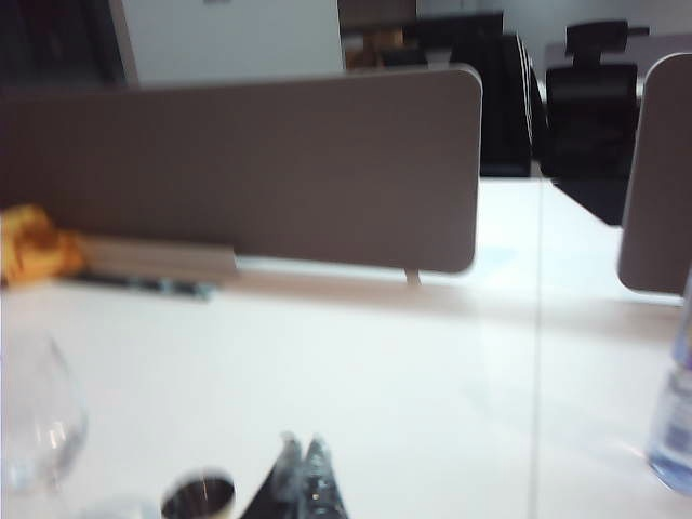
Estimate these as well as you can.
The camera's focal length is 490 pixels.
- How far is the surface at 369,22 from me, looking through this camera? Report lengths in cm. A rough figure will do. Reply in plain English.
- About 424 cm from the camera.
- quick q: the surface at 546,108 under 600 cm from the cam?
- yes
- Of the surface at 305,169 and the surface at 185,353, which sits deeper in the scene? Reply in plain English.
- The surface at 305,169 sits farther back.
- Does the camera see the surface at 1,328 from a shorter distance than the surface at 489,122?
- yes
- I'm wondering how far the surface at 305,169 is from the surface at 185,353. Report lengths in cm. A rough figure will do. Reply in plain English.
- I'd say 33 cm.
- Looking at this photo, what's the depth of the surface at 673,274? Report lengths in cm. A rough figure will do. Reply in plain English.
- 68 cm.
